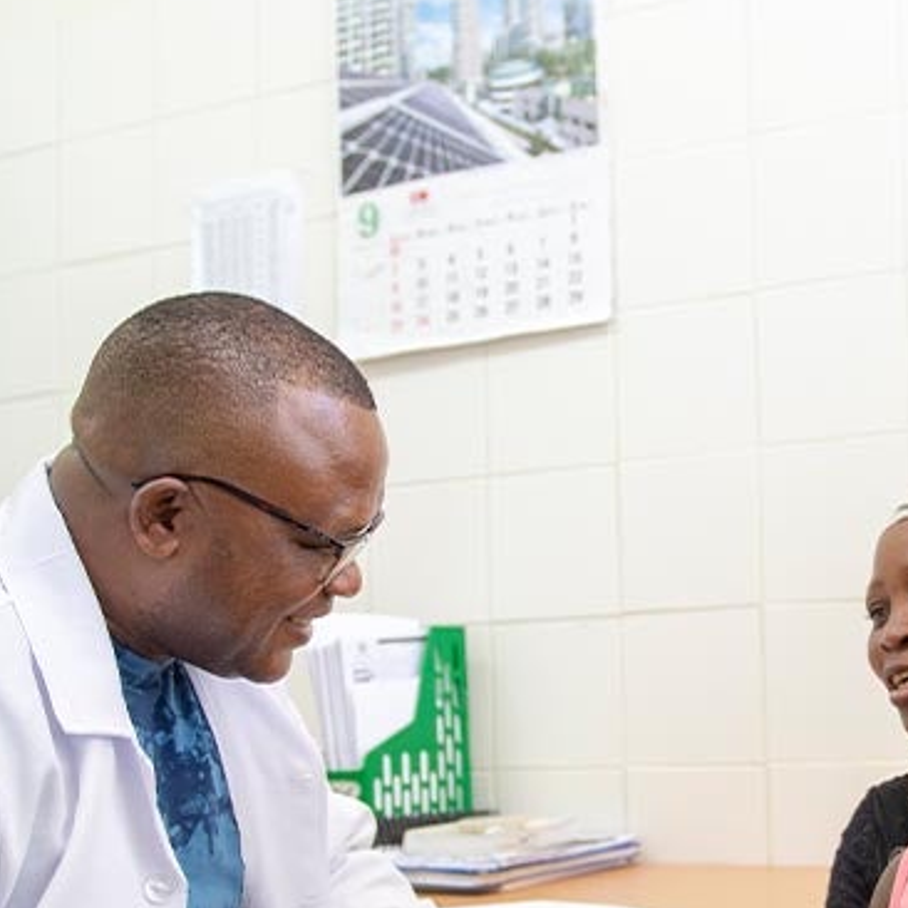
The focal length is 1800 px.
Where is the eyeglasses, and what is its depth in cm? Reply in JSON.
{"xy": [256, 502], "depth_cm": 107.9}
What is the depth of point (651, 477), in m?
2.046
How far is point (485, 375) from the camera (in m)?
2.157
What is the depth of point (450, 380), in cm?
217.8
